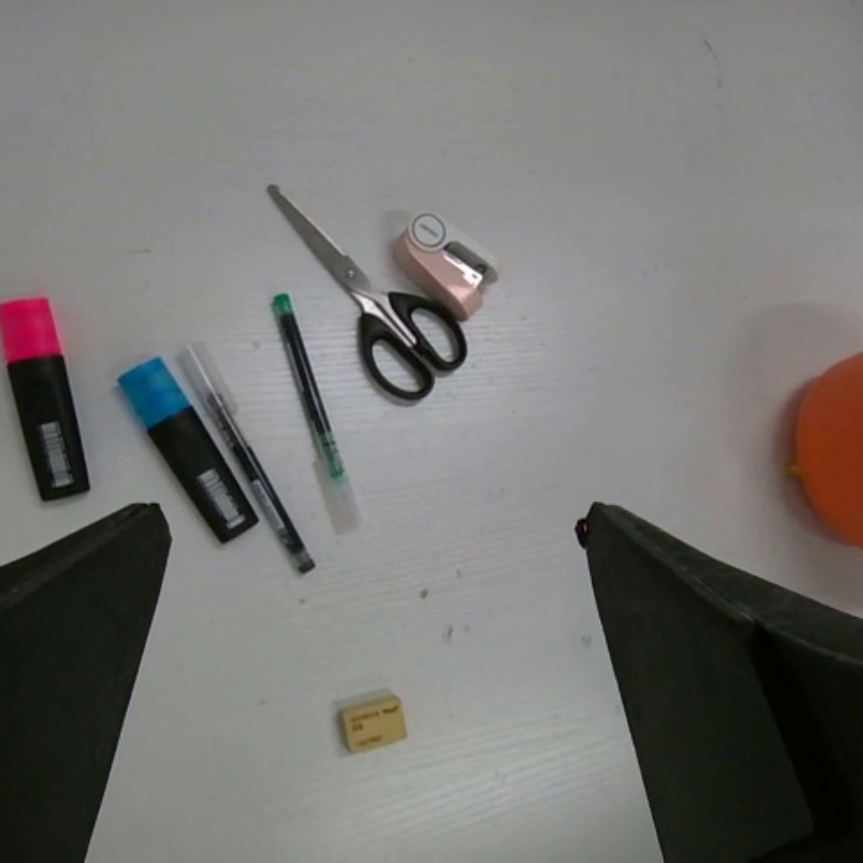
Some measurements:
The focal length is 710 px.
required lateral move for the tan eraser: left
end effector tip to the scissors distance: 28.7 cm
